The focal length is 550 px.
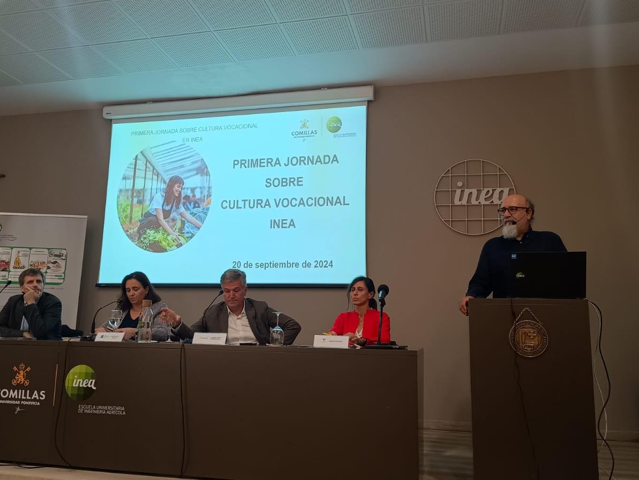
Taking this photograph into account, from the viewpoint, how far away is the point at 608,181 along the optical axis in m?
4.40

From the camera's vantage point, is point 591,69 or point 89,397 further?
point 591,69

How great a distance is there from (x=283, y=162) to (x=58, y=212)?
232cm

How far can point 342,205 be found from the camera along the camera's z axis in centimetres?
476

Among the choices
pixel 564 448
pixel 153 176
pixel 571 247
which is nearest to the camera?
pixel 564 448

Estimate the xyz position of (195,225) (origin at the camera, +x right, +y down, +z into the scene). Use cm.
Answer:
(-113, -13, 501)

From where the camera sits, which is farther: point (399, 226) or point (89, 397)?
point (399, 226)

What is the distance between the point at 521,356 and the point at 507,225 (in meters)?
1.06

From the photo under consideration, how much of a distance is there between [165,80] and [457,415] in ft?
12.3

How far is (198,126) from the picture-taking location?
17.1 ft

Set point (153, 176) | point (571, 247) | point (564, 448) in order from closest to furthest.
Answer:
point (564, 448)
point (571, 247)
point (153, 176)

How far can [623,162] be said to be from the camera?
439cm

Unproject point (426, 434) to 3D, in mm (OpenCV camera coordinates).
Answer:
(780, 1426, 4082)

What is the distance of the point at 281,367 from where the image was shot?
254 cm

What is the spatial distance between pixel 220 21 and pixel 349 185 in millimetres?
1685

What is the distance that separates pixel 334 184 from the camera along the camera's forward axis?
15.7 feet

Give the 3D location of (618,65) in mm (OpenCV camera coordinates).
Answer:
(2382, -1391, 4499)

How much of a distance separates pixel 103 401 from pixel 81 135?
3626mm

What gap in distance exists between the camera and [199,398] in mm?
2589

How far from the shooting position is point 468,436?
160 inches

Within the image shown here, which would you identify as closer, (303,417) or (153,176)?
(303,417)

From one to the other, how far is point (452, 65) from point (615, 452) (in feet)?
10.0

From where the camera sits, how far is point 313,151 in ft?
16.0
